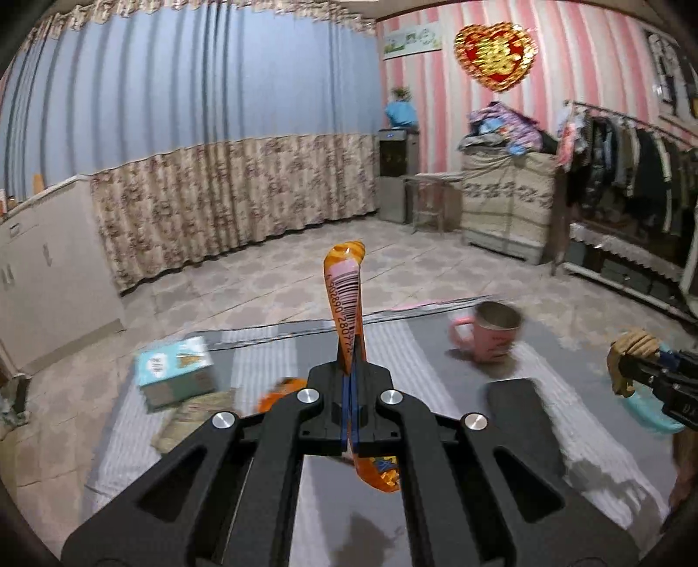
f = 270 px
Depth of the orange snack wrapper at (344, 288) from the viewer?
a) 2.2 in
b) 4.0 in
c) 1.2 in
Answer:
b
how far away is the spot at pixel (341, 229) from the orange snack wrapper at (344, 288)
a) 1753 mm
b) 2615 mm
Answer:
b
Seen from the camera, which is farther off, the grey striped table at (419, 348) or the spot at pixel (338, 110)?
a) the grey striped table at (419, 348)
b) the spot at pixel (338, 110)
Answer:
b
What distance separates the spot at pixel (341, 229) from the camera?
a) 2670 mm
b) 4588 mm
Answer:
a
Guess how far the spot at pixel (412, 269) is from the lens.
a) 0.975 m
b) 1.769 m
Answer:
b
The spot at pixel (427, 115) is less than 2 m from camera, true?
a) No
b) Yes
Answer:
a
